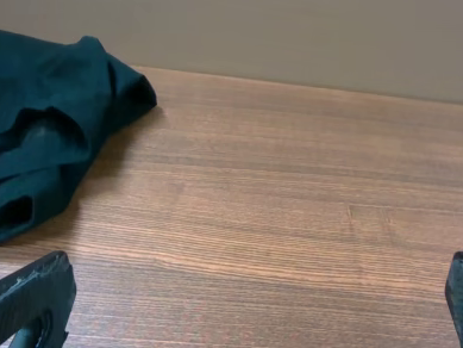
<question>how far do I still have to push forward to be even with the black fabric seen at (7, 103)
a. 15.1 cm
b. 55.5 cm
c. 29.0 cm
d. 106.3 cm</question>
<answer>c</answer>
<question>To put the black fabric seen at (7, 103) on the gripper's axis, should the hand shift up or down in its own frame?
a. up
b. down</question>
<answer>b</answer>
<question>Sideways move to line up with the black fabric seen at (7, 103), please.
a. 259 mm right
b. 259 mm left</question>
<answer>b</answer>
